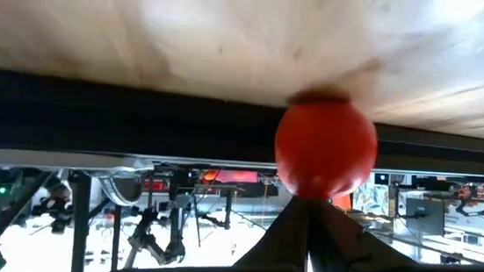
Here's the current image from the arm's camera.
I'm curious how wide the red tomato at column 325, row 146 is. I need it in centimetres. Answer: about 3.2 centimetres
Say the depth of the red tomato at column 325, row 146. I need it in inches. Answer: about 3.2 inches
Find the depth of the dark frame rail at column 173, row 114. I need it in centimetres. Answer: about 9.7 centimetres
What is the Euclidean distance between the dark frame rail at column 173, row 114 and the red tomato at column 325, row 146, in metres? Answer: about 0.053 metres
